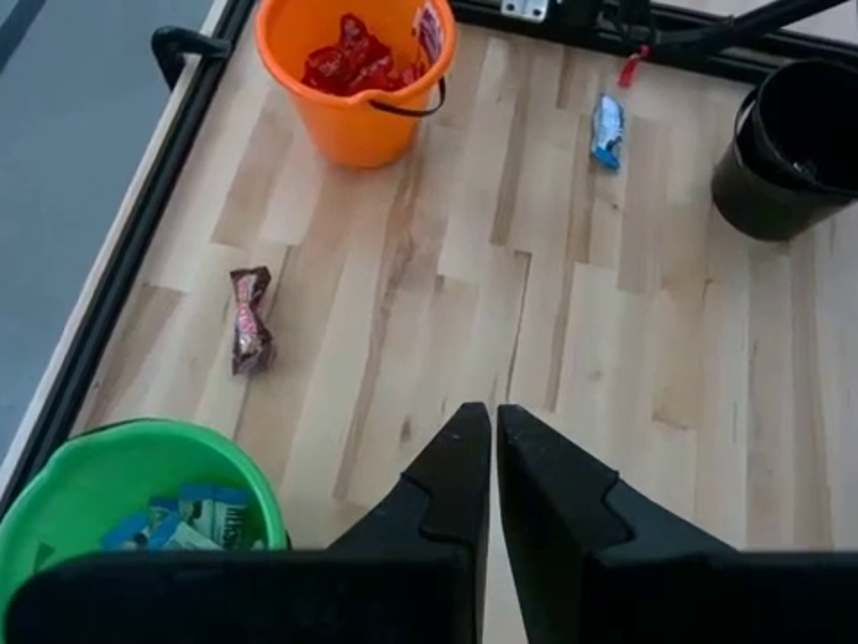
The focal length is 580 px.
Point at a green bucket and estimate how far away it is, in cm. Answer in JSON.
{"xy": [127, 464], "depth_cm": 38.7}
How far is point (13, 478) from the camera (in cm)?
45.1
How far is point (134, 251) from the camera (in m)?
0.529
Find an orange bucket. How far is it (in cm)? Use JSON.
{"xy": [361, 124], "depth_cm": 49.6}
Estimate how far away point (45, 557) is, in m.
0.361
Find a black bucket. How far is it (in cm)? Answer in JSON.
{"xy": [823, 145], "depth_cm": 58.8}
